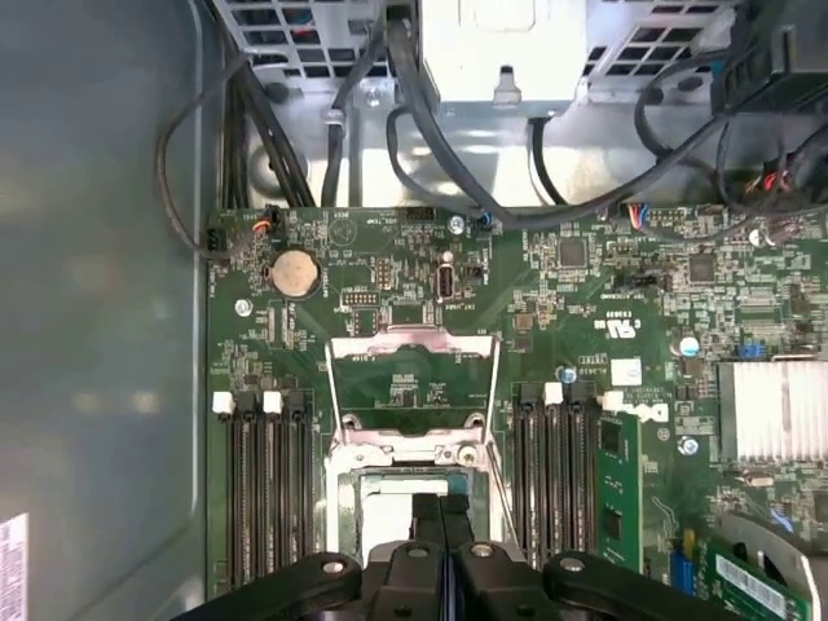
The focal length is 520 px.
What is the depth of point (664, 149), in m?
0.217
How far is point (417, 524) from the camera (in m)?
0.137
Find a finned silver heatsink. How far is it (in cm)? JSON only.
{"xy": [774, 401], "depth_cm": 21.6}
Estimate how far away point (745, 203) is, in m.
0.223
